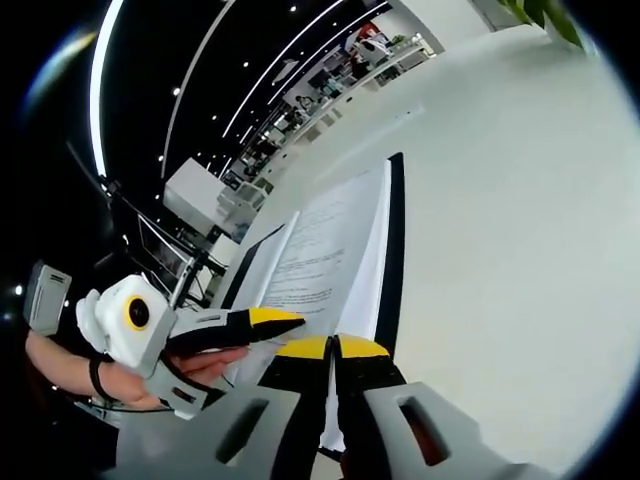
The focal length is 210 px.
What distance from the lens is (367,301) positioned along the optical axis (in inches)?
5.67

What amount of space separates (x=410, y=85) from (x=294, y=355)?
65.8cm

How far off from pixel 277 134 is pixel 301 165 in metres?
4.971

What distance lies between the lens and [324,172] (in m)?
0.461

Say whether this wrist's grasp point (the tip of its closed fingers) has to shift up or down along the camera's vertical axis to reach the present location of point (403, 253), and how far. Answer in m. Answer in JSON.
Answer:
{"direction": "up", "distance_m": 0.055}

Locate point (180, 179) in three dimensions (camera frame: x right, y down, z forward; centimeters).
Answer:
(-330.9, -145.6, 371.5)

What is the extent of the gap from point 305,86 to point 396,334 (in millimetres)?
6089

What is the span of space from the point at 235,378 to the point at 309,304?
15.4 cm

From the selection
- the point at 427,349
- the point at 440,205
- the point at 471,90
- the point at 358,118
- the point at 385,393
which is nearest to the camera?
the point at 385,393

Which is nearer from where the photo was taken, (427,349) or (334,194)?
(427,349)

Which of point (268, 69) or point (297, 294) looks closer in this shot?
point (297, 294)

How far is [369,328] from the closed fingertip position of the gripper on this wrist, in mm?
24

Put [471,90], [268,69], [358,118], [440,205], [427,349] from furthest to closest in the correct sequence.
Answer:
[268,69]
[358,118]
[471,90]
[440,205]
[427,349]

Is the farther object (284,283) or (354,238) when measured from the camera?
(284,283)

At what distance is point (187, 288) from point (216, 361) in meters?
0.578

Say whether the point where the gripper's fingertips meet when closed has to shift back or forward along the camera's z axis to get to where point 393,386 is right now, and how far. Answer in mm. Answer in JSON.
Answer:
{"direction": "back", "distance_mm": 66}

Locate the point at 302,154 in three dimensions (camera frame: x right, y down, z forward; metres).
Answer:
(-0.126, -0.438, 0.958)

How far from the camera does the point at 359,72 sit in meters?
3.480

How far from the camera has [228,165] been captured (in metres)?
4.872

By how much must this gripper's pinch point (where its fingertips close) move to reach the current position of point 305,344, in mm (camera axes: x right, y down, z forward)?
(-15, -14, -33)

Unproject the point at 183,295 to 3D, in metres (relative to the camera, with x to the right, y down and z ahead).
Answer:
(-0.489, 0.172, 0.576)

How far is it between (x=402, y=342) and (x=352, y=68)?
5258 millimetres

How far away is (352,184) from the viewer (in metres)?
0.287

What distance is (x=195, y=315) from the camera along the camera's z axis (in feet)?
0.547

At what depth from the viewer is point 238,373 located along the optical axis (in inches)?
8.39

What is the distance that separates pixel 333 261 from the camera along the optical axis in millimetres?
209

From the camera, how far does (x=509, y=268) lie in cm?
8.5
